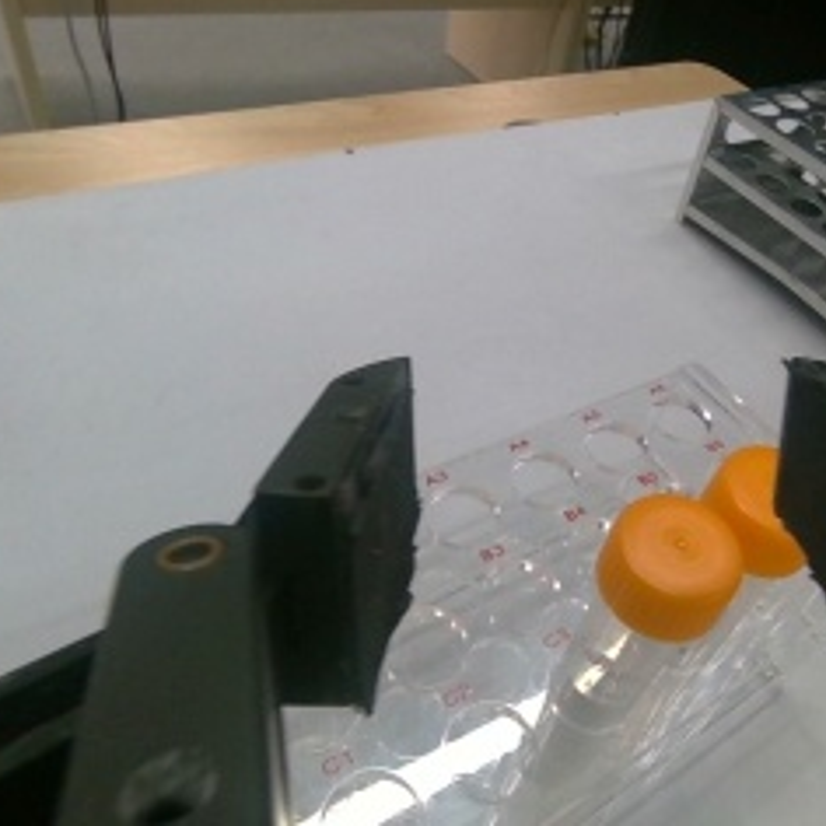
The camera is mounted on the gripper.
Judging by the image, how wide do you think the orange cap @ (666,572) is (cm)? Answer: 2
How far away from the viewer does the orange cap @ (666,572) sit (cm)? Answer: 11
